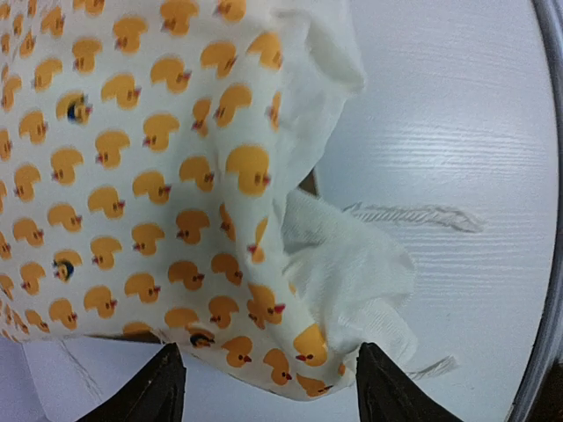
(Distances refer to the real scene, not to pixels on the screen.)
Query: Give me the direct distance from point (520,128) to point (367,122).
Result: 14.6 cm
Query: What's the range from the camera to point (367,122)?
Result: 22.7 cm
Query: Say the depth of point (455,234).
Result: 21.6 cm
